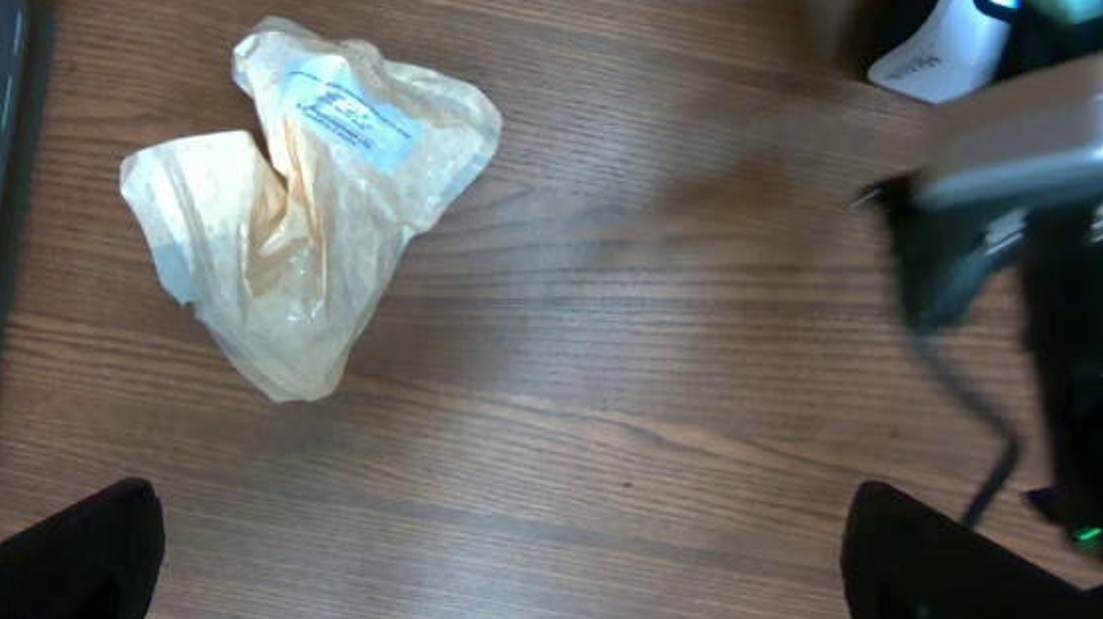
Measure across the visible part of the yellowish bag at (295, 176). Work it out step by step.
Physical size ≈ 15.9 cm
Edge pixels: (200, 317), (379, 54)
Apparent size = √((379 - 200)² + (317 - 54)²) = 318 px
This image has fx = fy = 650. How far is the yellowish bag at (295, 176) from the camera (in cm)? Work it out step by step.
Distance = focal length × physical size / apparent size = 650 × 15.9 / 318 = 32.5 cm
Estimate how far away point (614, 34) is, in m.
0.37
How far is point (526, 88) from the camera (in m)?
0.37
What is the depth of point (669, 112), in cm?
37.2
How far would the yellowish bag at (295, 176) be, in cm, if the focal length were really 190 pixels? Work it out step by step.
Distance = focal length × physical size / apparent size = 190 × 15.9 / 318 = 9.5 cm
